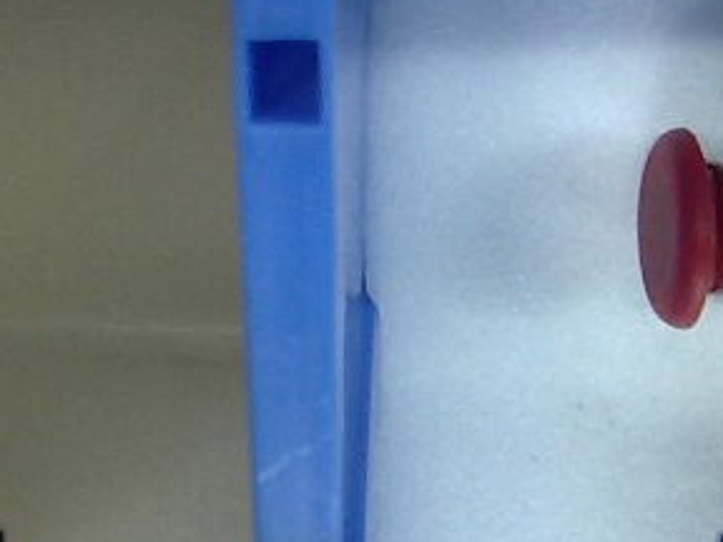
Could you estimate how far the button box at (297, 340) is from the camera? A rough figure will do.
14 cm.
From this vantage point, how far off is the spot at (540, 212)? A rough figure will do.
26 cm.
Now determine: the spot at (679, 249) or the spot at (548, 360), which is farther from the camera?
The spot at (548, 360).
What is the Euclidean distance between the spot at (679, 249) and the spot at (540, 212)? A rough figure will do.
4 cm.
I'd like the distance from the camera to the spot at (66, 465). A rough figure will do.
30 cm.
